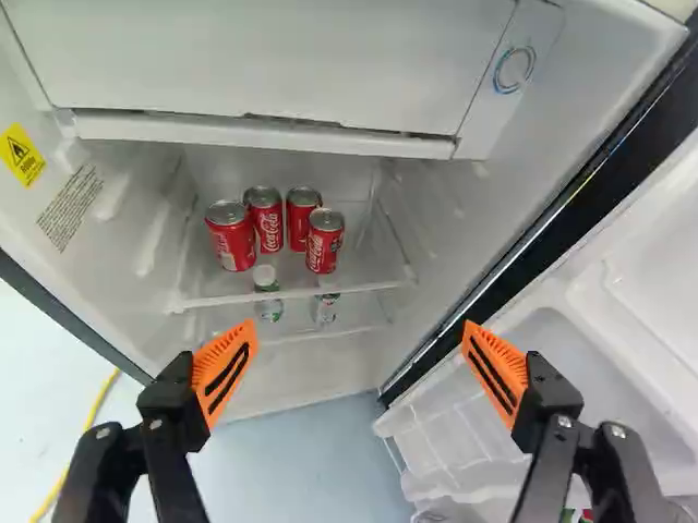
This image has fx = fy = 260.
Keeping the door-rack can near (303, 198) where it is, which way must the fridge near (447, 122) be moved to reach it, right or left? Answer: left
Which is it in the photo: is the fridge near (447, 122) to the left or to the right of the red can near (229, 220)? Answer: right
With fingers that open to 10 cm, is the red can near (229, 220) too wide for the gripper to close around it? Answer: no
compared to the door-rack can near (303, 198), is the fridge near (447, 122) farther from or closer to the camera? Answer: closer
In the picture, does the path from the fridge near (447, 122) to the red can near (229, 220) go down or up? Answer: down
